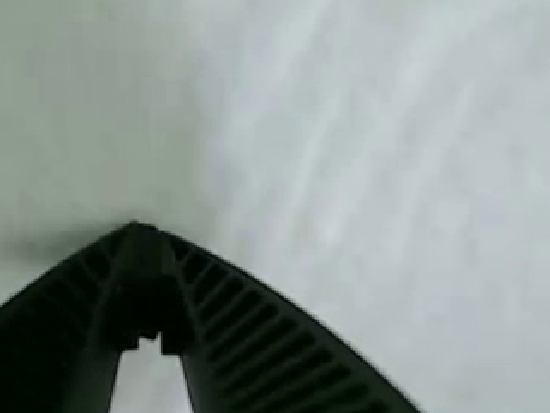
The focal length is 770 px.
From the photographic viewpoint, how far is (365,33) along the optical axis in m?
0.117

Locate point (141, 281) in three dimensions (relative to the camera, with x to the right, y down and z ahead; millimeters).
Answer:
(-19, 11, 111)

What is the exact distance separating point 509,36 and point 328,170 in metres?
0.034

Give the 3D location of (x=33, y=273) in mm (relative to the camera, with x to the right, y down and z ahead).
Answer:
(-39, 11, 125)

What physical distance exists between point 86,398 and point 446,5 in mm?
76

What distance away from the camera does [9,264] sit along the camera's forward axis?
0.124 m

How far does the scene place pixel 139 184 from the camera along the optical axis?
0.399 feet

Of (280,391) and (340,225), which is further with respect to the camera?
(340,225)

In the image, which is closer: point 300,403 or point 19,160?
point 300,403

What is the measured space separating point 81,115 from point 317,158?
0.124ft

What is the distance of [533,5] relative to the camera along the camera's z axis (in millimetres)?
118

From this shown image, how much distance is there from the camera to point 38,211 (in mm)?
122

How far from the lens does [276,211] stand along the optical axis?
0.409 ft

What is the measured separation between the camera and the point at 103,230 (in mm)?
123

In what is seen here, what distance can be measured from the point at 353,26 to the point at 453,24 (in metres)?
0.015

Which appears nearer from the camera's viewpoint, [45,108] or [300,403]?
[300,403]

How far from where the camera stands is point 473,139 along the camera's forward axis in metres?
0.124

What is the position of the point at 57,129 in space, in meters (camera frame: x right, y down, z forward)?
(-0.034, -0.012, 0.118)

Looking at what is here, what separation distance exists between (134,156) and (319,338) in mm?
41

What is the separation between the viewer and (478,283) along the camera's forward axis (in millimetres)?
131

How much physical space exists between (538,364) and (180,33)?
0.080 m
